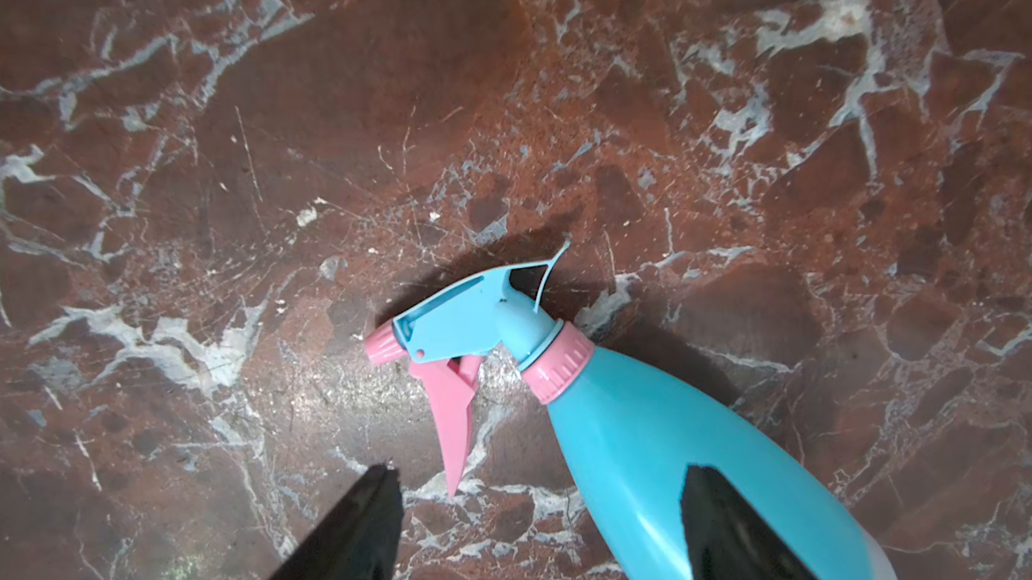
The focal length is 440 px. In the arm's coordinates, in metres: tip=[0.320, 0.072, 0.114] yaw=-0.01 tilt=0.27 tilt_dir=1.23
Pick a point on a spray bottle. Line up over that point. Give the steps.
Spray bottle: pixel (639, 426)
Going straight down, the gripper lands at: (523, 318)
Gap right in the picture ≈ 0.043 m
Gap up in the picture ≈ -0.033 m
Picture right, in the arm's axes = (cos(yaw), sin(yaw)) = (cos(-0.01), sin(-0.01)) = (1.000, -0.010)
Picture up, in the arm's axes = (-sin(yaw), cos(yaw)) = (0.010, 1.000)
Move = gap right × picture right + gap up × picture up = 0.043 × (1.000, -0.010) + (-0.033) × (0.010, 1.000) = (0.043, -0.033) m
Goal = tip + move = (0.320, 0.072) + (0.043, -0.033) = (0.363, 0.039) m
Distance to move = √(0.043² + (-0.033)²) = 0.054 m
Lined up to begin with (within 0.02 m)? 0.054 ≥ 0.02, so no
